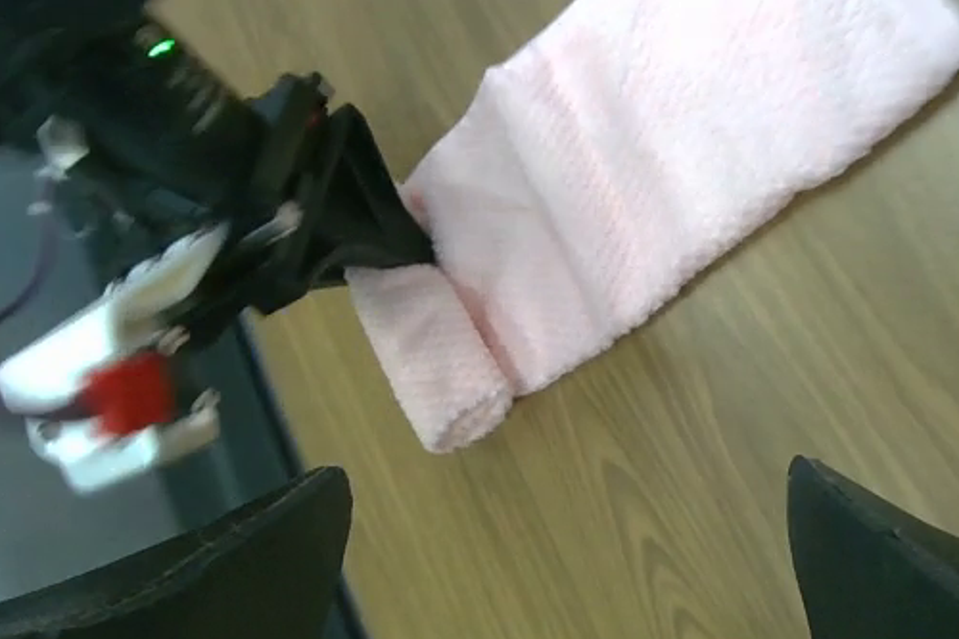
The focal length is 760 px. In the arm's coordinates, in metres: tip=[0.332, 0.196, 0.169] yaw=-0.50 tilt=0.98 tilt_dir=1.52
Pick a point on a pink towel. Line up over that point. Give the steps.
Pink towel: at (739, 54)
Spot straight below the gripper: (784, 427)
Offset right in the picture ≈ -0.012 m
Offset up in the picture ≈ 0.126 m
Picture right, in the arm's axes = (cos(yaw), sin(yaw)) = (cos(-0.50), sin(-0.50)) = (0.878, -0.479)
Picture up, in the arm's axes = (-sin(yaw), cos(yaw)) = (0.479, 0.878)
Move = offset right × picture right + offset up × picture up = -0.012 × (0.878, -0.479) + 0.126 × (0.479, 0.878) = (0.050, 0.116) m
Goal = tip + move = (0.332, 0.196) + (0.050, 0.116) = (0.382, 0.312) m
Length of the move = √(0.050² + 0.116²) = 0.126 m
Lined up already (within 0.02 m)? 0.126 ≥ 0.02, so no
